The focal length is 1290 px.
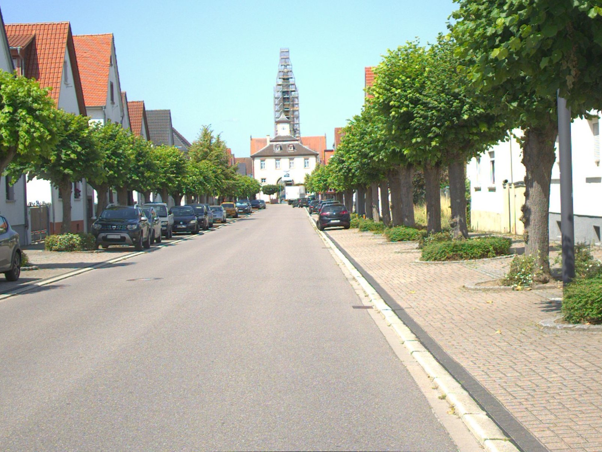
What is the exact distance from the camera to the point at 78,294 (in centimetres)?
2229

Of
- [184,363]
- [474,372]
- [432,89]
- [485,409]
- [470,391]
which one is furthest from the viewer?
[432,89]

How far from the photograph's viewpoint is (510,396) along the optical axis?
32.1ft

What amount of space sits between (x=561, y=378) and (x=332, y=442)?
2963mm

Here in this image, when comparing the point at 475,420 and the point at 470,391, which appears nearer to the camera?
the point at 475,420

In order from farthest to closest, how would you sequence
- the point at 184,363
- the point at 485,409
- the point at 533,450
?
the point at 184,363 > the point at 485,409 > the point at 533,450

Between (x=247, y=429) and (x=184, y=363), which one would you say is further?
(x=184, y=363)

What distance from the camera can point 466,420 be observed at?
9.03m

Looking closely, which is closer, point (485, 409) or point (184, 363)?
point (485, 409)

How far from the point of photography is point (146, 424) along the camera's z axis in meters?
8.81

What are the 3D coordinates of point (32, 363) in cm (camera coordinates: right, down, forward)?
(-259, 132, 1249)

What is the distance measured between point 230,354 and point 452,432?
448 cm

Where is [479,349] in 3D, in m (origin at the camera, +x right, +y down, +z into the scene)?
(1.77, 1.22, 12.75)

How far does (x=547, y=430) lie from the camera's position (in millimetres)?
8329

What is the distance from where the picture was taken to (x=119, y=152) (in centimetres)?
5011

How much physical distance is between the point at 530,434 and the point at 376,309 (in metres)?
9.89

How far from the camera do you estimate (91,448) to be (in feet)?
26.4

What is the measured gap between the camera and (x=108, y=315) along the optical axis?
17719 mm

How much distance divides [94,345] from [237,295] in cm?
694

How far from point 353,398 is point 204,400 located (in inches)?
45.7

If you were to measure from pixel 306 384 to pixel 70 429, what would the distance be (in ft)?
8.56

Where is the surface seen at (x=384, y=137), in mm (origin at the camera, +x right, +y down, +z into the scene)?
(2331, -2447, 35819)

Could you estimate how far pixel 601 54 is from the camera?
14.2 m
